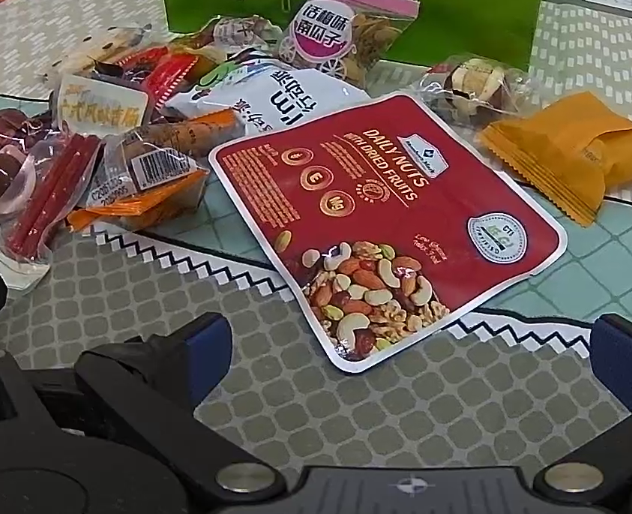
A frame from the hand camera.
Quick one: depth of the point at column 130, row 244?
Along the camera's viewing axis, the point at column 130, row 244 is 10.0 in out.
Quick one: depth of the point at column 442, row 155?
Along the camera's viewing axis, the point at column 442, row 155 is 10.2 in out.
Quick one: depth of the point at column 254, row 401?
Along the camera's viewing axis, the point at column 254, row 401 is 7.7 in out.
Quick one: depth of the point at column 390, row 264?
Along the camera's viewing axis, the point at column 390, row 264 is 8.6 in out.
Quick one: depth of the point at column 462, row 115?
Along the camera's viewing axis, the point at column 462, row 115 is 11.2 in out.
